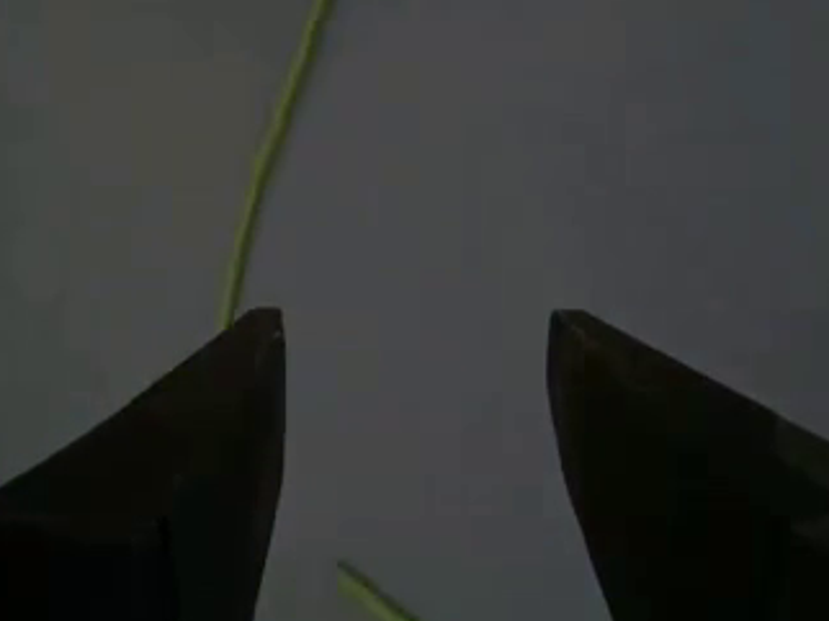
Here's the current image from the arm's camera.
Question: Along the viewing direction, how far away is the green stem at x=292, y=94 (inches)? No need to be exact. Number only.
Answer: 11

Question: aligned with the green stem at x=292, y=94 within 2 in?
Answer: Yes.

